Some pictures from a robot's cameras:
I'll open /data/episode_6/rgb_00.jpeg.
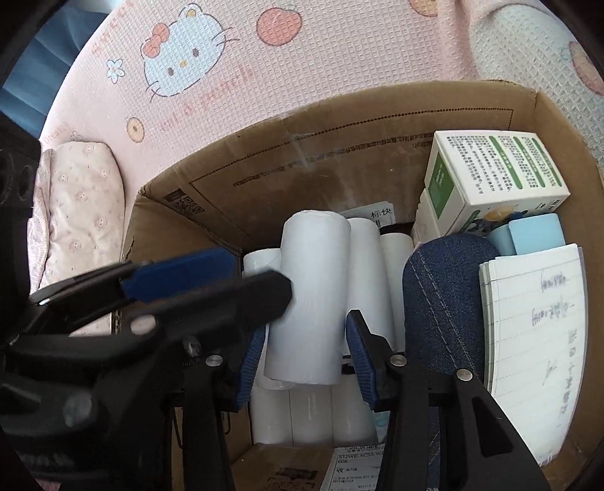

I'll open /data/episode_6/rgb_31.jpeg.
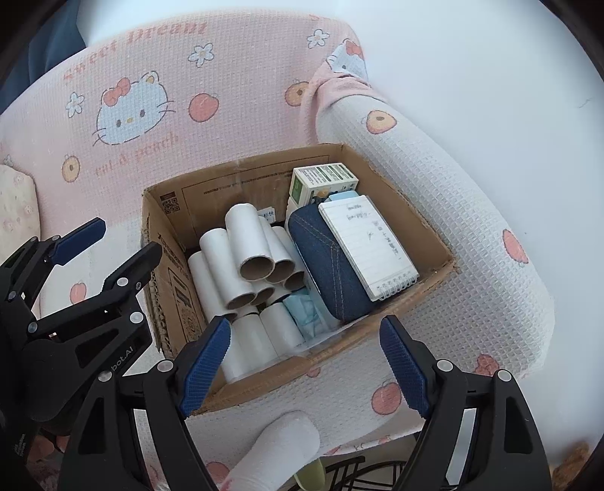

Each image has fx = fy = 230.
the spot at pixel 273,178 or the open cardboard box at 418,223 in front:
the open cardboard box at 418,223
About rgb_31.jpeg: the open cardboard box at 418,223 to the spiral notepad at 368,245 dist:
0.07 metres
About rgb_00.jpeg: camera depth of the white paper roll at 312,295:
0.11 metres
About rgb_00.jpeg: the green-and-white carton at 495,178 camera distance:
0.07 metres
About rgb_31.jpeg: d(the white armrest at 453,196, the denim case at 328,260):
0.18 metres
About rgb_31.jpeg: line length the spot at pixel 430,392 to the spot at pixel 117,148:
0.56 metres
